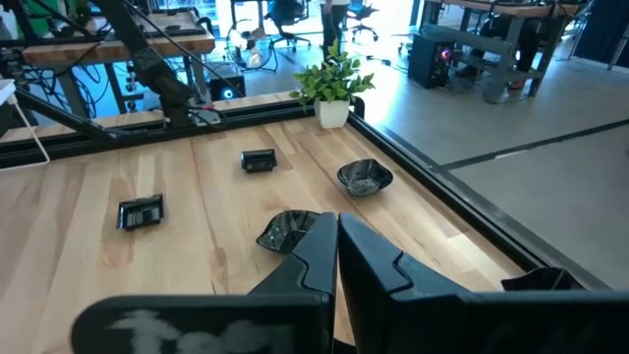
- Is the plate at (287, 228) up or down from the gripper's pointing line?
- down
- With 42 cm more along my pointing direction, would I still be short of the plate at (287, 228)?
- no
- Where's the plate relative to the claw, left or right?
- left
